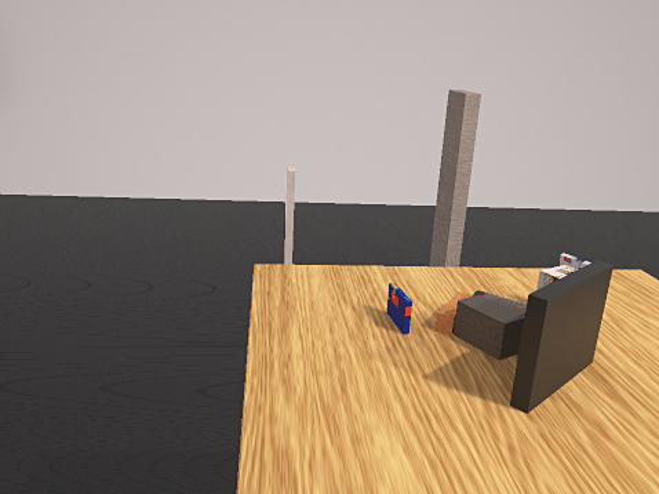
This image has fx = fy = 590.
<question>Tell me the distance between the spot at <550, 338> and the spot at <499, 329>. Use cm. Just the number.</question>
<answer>12.5</answer>
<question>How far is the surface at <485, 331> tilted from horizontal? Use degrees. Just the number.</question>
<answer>90</answer>
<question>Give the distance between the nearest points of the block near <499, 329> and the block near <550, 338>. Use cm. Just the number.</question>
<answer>5.8</answer>
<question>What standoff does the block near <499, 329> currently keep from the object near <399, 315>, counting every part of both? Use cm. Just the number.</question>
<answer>6.8</answer>
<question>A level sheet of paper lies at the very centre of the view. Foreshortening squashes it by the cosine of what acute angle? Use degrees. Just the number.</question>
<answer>72</answer>
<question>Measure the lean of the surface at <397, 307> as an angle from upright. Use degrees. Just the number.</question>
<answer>0</answer>
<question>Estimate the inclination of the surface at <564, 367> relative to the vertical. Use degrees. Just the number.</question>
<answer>0</answer>
